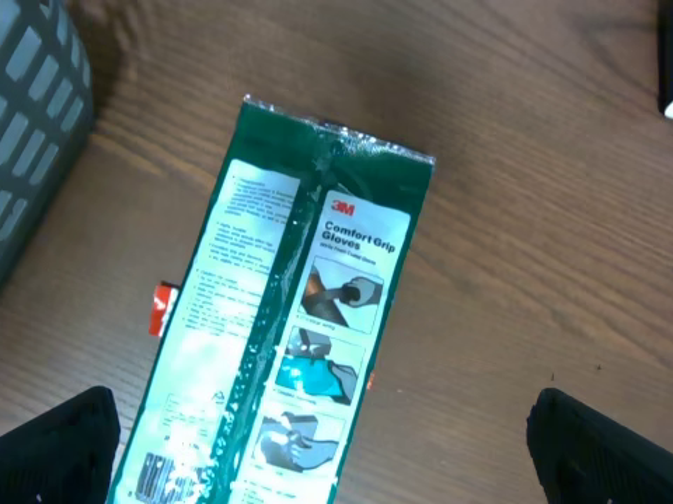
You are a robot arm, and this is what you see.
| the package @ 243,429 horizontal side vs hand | Left |
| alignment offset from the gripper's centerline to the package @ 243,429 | 1.9 in left, then 6.0 in down |
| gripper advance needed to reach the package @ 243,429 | 5.4 in |
